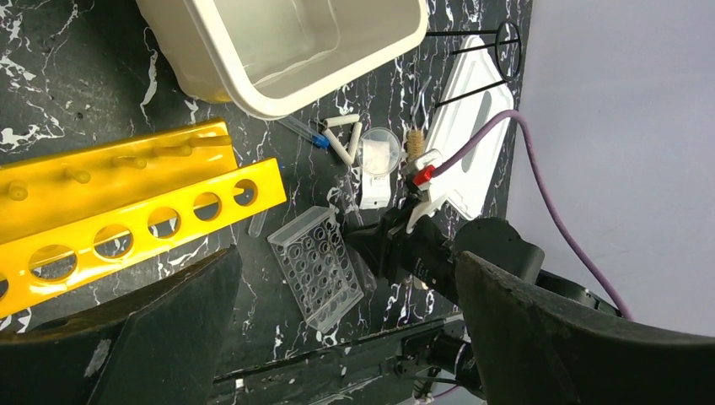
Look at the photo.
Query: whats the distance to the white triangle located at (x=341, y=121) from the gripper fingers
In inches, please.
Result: 13.0 in
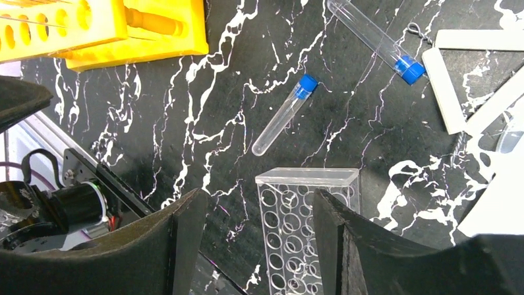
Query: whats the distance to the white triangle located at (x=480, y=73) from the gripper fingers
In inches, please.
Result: 6.1 in
